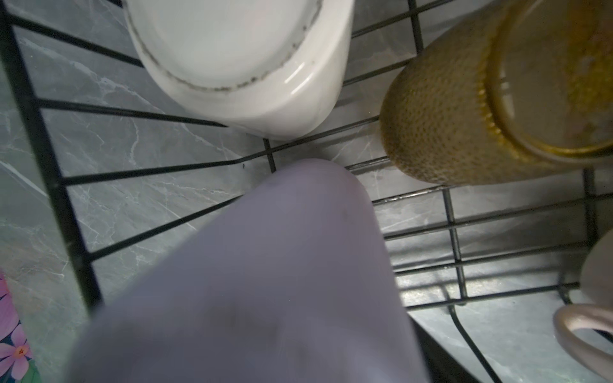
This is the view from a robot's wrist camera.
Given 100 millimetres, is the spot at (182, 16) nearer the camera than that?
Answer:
Yes.
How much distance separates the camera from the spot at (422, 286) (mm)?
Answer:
170 millimetres, roughly.
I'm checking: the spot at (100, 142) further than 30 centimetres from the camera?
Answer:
No.
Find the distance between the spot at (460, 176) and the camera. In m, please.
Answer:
Somewhere near 0.09 metres.
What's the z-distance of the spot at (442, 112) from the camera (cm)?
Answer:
Approximately 7 centimetres.
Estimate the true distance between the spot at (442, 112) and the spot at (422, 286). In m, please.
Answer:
It comes to 0.14 metres.
